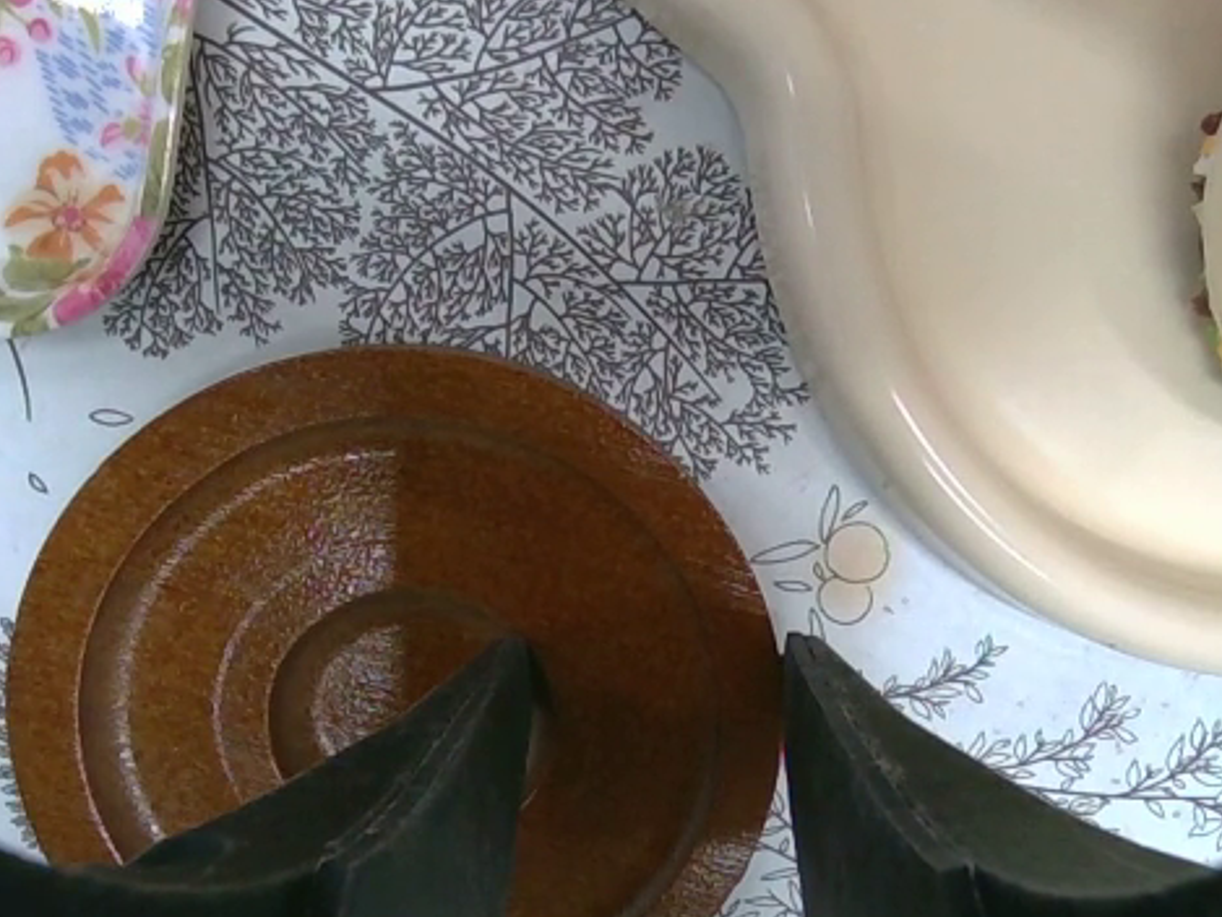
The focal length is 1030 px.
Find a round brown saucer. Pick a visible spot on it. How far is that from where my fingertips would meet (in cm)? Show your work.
Where the fingertips would meet: at (653, 661), depth ≈ 14.9 cm
Round brown saucer: at (300, 550), depth ≈ 14.8 cm
Forward = object depth - fingertip depth = 14.8 - 14.9 = -0.1 cm
Right of the fingertips ≈ -5.1 cm
Down from the fingertips ≈ -1.6 cm
Straight-line distance = √(forward² + right² + down²) = √((-0.1)² + (-5.1)² + (-1.6)²) = 5.3 cm
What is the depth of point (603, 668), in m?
0.156
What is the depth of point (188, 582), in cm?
14.8
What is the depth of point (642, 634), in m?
0.155
